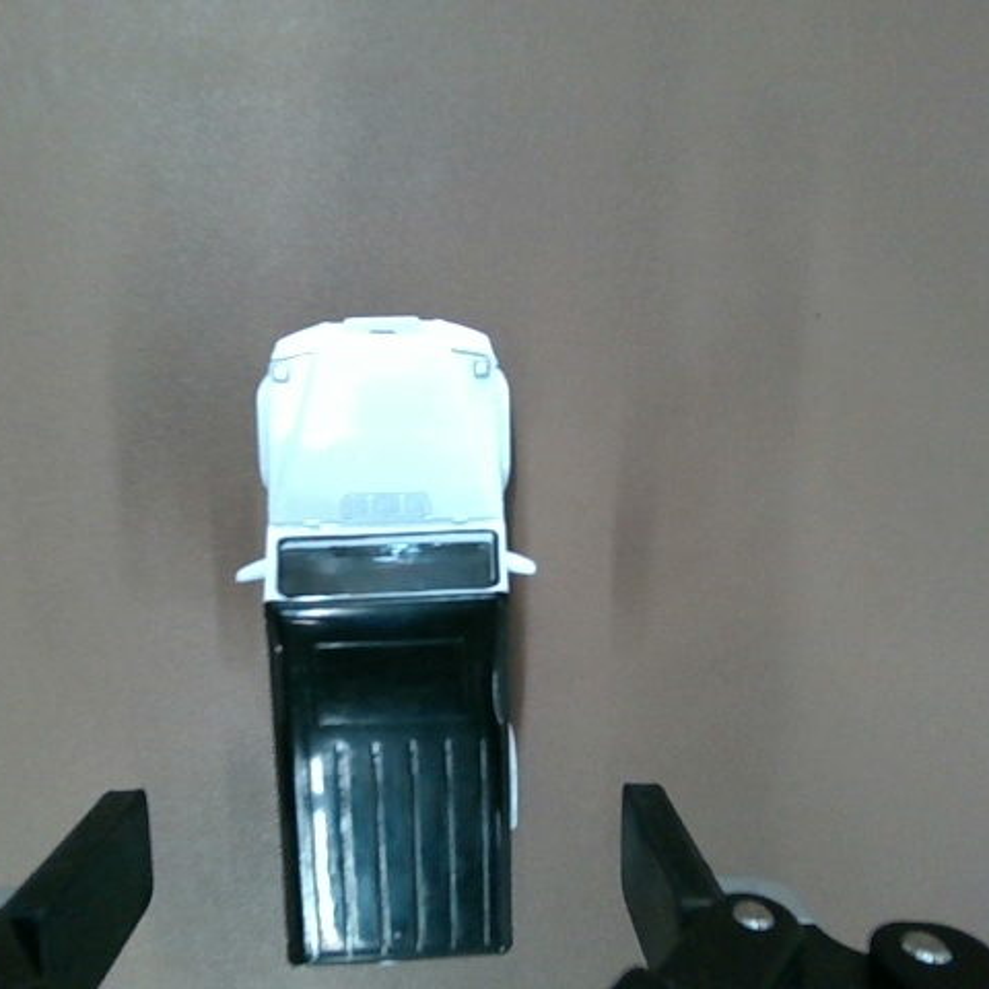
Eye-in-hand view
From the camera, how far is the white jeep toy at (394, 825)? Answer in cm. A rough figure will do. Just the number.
14
